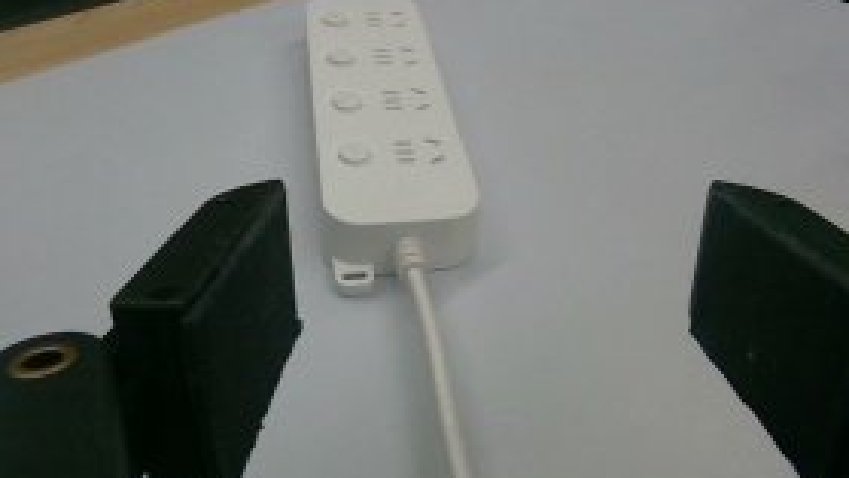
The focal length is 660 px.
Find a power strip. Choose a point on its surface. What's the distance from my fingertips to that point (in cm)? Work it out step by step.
Where the fingertips would meet: pixel (506, 267), depth ~ 11.2 cm
Power strip: pixel (400, 190), depth ~ 28.6 cm
Forward = object depth - fingertip depth = 28.6 - 11.2 = 17.4 cm
Right of the fingertips ~ -3.0 cm
Down from the fingertips ~ -3.0 cm
Straight-line distance = sqrt(forward**2 + right**2 + down**2) = sqrt(17.4**2 + (-3.0)**2 + (-3.0)**2) = 17.9 cm
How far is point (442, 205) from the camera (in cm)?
28.1
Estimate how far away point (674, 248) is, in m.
0.318
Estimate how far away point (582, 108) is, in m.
0.399
